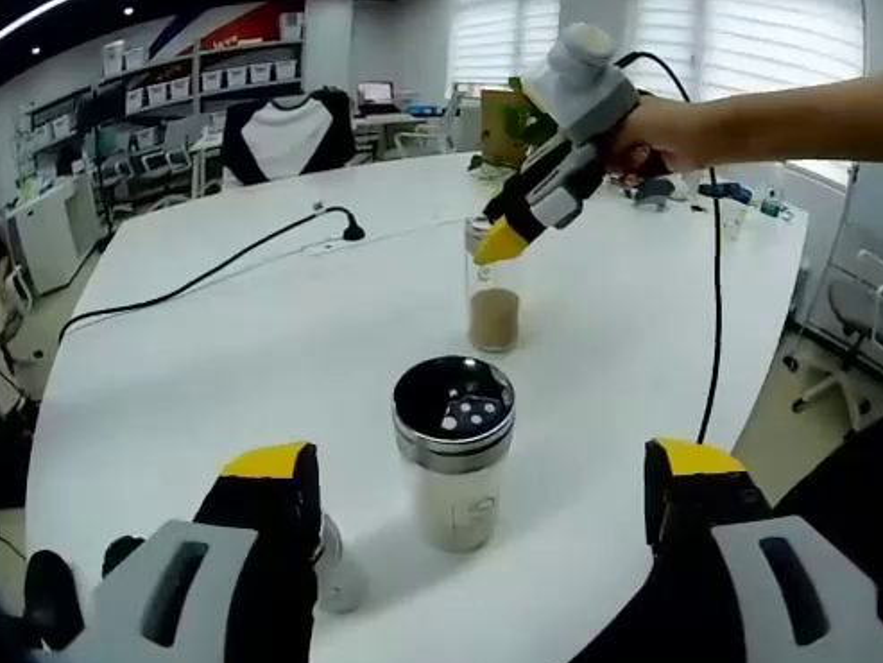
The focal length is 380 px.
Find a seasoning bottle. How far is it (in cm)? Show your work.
Location: (491, 284)
Opposite edges: (466, 285), (518, 283)
Size in pixels = sqrt((518 - 466)**2 + (285 - 283)**2) = 52 px
Actual size ~ 4.8 cm
Depth = focal length * actual size / size in pixels = 380 * 4.8 / 52 = 35.1 cm
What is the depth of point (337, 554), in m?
0.124
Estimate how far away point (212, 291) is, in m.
0.428
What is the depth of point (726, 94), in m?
1.806
